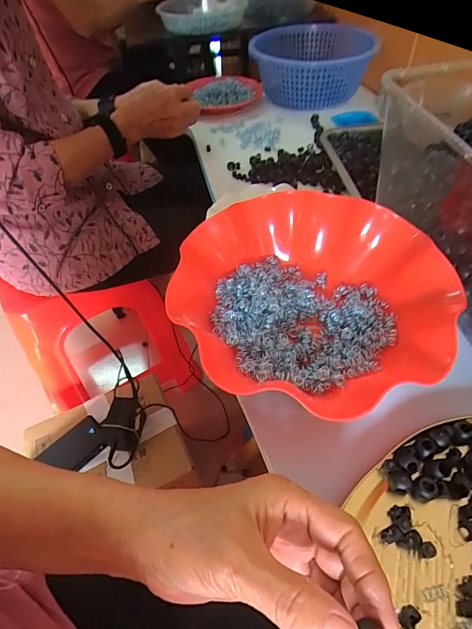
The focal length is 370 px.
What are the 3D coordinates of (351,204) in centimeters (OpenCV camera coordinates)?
(11.4, -10.8, 37.0)

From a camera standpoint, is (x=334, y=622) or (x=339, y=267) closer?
(x=334, y=622)

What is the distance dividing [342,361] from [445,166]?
0.23 m

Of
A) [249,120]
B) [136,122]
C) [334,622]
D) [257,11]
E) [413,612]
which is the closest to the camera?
[334,622]

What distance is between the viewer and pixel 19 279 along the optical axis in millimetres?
673

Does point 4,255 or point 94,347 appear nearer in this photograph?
point 4,255

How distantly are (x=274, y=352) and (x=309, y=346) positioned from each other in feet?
0.13

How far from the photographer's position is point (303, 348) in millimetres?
324

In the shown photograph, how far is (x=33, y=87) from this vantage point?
1.988 ft

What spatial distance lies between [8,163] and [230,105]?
471 mm

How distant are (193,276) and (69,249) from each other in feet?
1.38

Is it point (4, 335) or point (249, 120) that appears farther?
point (4, 335)

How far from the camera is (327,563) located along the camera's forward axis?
0.21 metres

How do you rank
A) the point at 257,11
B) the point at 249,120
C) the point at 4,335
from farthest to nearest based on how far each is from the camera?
the point at 4,335, the point at 257,11, the point at 249,120

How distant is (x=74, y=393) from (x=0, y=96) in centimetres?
60.3

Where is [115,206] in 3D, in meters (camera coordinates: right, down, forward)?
(-0.224, -0.200, 0.695)

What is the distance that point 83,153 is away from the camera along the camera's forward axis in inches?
24.44

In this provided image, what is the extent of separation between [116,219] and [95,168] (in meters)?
0.10

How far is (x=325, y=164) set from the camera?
25.97 inches

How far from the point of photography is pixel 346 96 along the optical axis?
2.694 feet

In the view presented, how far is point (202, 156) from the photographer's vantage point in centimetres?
73.8

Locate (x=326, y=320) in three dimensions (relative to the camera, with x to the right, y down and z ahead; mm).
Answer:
(84, 6, 348)

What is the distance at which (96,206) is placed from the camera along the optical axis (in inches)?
27.16
